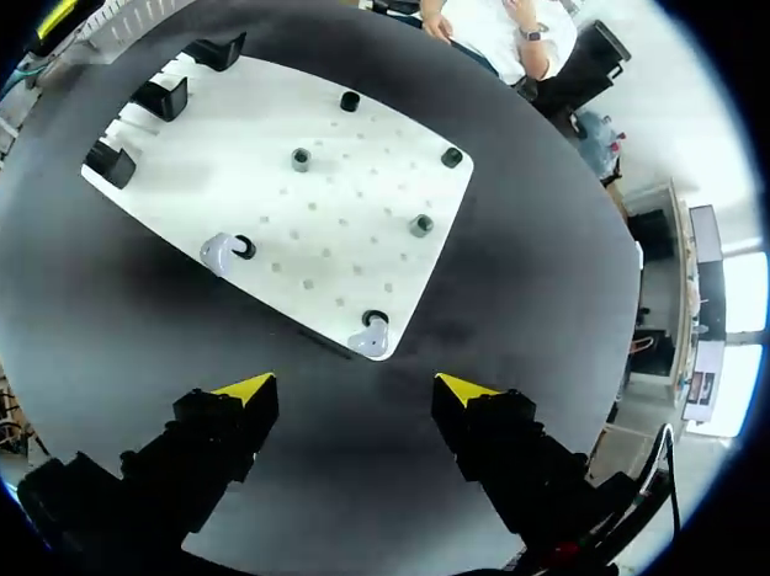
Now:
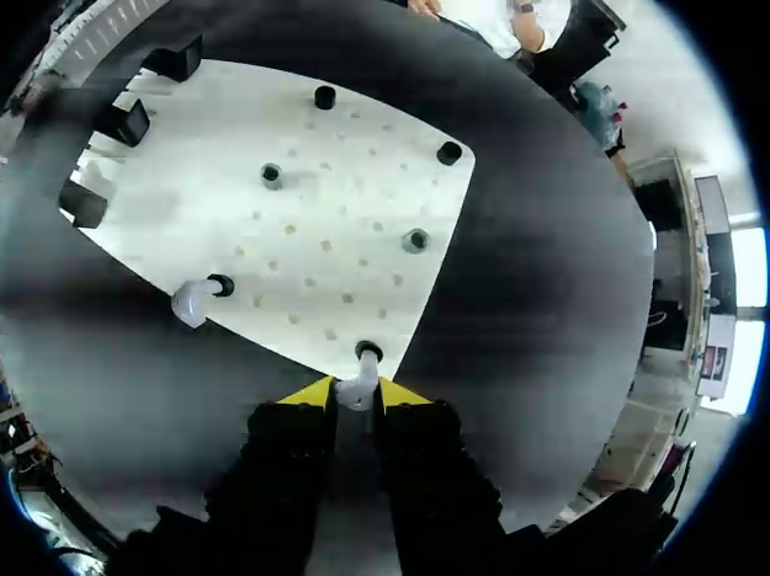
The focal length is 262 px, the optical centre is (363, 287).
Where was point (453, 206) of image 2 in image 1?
[454, 201]
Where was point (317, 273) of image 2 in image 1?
[333, 246]
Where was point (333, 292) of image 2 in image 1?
[346, 263]
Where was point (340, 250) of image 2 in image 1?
[355, 228]
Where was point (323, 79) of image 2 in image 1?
[348, 86]
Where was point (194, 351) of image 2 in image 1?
[205, 311]
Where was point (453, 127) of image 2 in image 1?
[457, 137]
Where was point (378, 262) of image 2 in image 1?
[387, 241]
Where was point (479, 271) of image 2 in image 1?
[475, 260]
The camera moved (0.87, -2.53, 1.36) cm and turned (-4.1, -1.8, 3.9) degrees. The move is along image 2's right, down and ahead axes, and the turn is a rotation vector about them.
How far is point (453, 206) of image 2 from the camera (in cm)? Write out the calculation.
Same point in image 1: (454, 201)
Lens distortion: small
Corrected for the turn = (454, 201) rotated by (4.1, 1.8, -3.9) degrees = (459, 172)
Disparity in y = 172 - 206 = -34 px
Pixels from centre = 172 - 287 = -115 px
Depth = (focal length * move down - pixels from centre * move ahead) / disparity = (262 * (-2.53) - (-115) * 1.36) / (-34) = (-662.86 - (-156.4)) / (-34) = -506.46 / (-34) = 14.9 cm
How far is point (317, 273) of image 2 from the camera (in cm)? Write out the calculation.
Same point in image 1: (333, 246)
Lens distortion: small
Corrected for the turn = (333, 246) rotated by (4.1, 1.8, -3.9) degrees = (338, 229)
Disparity in y = 229 - 273 = -44 px
Pixels from centre = 229 - 287 = -58 px
Depth = (focal length * move down - pixels from centre * move ahead) / disparity = (262 * (-2.53) - (-58) * 1.36) / (-44) = (-662.86 - (-78.88)) / (-44) = -583.98 / (-44) = 13.3 cm
